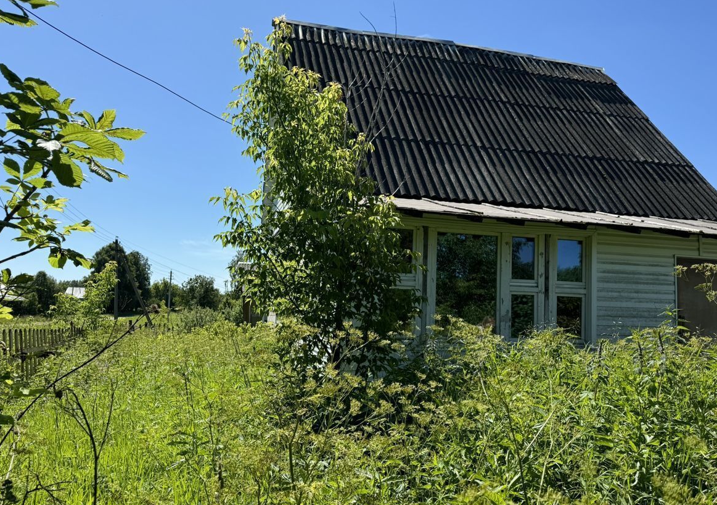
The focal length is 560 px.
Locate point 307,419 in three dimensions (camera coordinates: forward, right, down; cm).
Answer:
(286, -26, 85)

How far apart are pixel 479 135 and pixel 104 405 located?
27.7 feet

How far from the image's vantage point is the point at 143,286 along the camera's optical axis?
59008 mm

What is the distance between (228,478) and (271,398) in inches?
16.4

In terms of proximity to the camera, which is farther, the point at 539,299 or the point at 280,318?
the point at 539,299

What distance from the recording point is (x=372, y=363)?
5726 mm

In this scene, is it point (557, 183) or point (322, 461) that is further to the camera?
point (557, 183)

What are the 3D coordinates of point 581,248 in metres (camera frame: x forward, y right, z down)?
(9.31, 3.74, -0.07)

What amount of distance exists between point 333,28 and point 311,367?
9572 mm

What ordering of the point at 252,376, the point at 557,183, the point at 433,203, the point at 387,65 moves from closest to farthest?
the point at 252,376 → the point at 433,203 → the point at 557,183 → the point at 387,65

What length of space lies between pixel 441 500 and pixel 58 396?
2076 mm

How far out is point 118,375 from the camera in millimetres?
5876

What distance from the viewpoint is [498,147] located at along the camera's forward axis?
10875 mm

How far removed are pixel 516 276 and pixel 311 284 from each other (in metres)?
4.38

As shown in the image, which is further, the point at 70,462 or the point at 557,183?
the point at 557,183

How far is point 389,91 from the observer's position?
37.7 ft

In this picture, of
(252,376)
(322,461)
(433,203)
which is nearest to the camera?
(322,461)

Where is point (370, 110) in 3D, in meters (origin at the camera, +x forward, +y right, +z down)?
(10.73, 0.23, -2.73)

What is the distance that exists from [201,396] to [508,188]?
24.0 ft

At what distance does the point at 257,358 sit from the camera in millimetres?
3088

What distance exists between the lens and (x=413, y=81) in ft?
39.5

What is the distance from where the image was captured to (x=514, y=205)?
31.0ft

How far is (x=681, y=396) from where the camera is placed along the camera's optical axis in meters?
3.64
